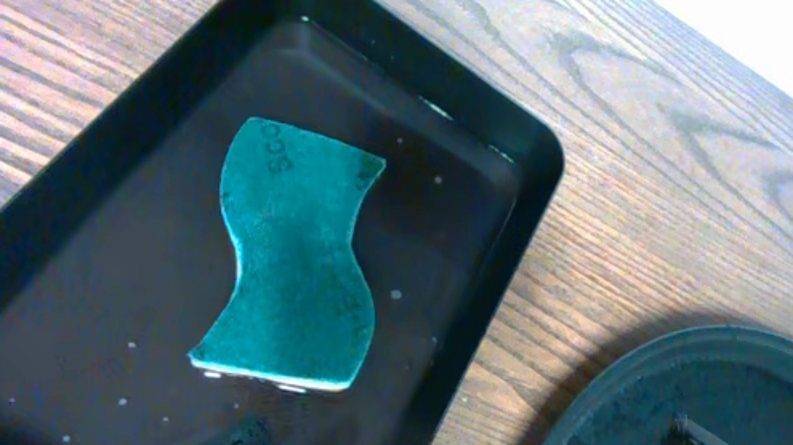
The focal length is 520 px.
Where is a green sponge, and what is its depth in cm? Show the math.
Location: (293, 253)
Endpoints: (274, 382), (318, 133)
Apparent size = sqrt((318 - 274)^2 + (382 - 133)^2) = 253 px
Real size: about 11.5 cm
Distance = focal length * real size / apparent size = 520 * 11.5 / 253 = 23.6 cm
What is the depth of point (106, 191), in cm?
23.1
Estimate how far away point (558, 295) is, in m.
0.312
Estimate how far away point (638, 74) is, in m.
0.386
